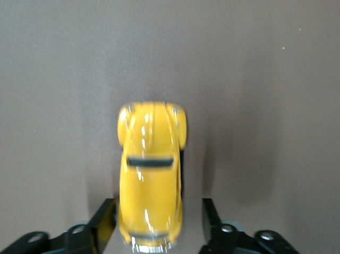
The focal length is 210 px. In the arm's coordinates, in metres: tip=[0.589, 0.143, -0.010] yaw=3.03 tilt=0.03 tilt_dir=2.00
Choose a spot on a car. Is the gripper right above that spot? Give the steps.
Car: pixel (151, 175)
Spot straight below the gripper: (159, 206)
Error right in the picture ≈ -0.002 m
Error up in the picture ≈ 0.038 m
Picture right, in the arm's axes = (cos(yaw), sin(yaw)) = (cos(3.03), sin(3.03)) = (-0.994, 0.111)
Picture up, in the arm's axes = (-sin(yaw), cos(yaw)) = (-0.111, -0.994)
Move = error right * picture right + error up * picture up = -0.002 * (-0.994, 0.111) + 0.038 * (-0.111, -0.994) = (-0.002, -0.038) m
Target = tip + move = (0.589, 0.143) + (-0.002, -0.038) = (0.587, 0.105) m
Distance to move = sqrt((-0.002)^2 + (-0.038)^2) = 0.038 m
Lined up (within 0.02 m)? 0.038 >= 0.02, so no
